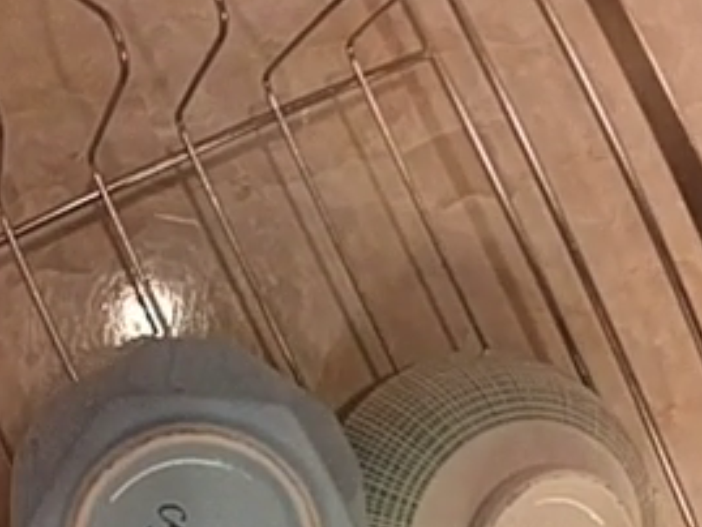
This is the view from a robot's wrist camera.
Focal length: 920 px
> What depth would a depth sensor at the camera report for point column 384, row 408? No need to be exact.
266 mm.
> What depth would a depth sensor at the camera report for point column 275, row 426? No need to be exact.
164 mm.
> What depth would a depth sensor at the camera report for point column 69, row 108? No need to be exact.
297 mm.
> What depth would a depth sensor at the camera report for point column 504, row 277? No need to be exact.
327 mm.
> What depth would a depth sensor at the camera report for point column 700, row 264? No need to be exact.
349 mm.
